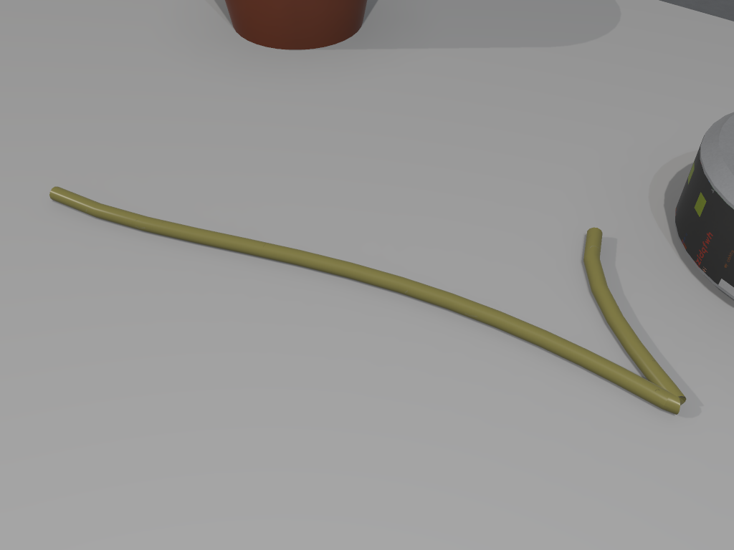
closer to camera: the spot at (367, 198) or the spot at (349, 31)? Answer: the spot at (367, 198)
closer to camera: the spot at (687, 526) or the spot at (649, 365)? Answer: the spot at (687, 526)
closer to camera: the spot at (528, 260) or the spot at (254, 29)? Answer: the spot at (528, 260)
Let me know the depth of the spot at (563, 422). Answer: 19 cm
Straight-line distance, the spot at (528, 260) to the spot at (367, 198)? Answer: 6 cm
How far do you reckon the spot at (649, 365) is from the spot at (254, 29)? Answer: 23 cm
